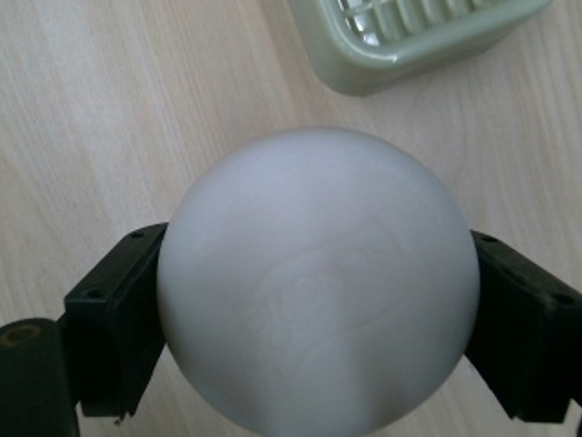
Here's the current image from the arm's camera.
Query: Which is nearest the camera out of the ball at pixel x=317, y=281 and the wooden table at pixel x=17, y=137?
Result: the ball
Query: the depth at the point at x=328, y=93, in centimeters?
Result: 16.3 cm
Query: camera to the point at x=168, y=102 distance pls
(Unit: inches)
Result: 6.3 in
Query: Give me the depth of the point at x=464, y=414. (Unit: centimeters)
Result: 18.0 cm
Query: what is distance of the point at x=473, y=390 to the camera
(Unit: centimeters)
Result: 17.9 cm
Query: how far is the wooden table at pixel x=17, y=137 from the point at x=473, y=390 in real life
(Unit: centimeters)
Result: 22.4 cm
